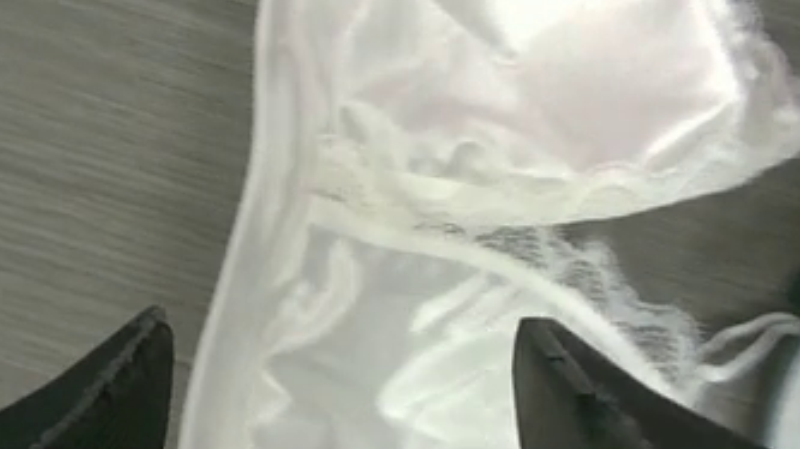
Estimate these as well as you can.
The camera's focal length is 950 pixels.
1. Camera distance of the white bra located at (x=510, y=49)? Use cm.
26.7
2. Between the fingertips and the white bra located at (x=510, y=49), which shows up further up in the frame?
the white bra located at (x=510, y=49)
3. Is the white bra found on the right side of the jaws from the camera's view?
yes
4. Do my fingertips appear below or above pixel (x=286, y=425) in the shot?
above
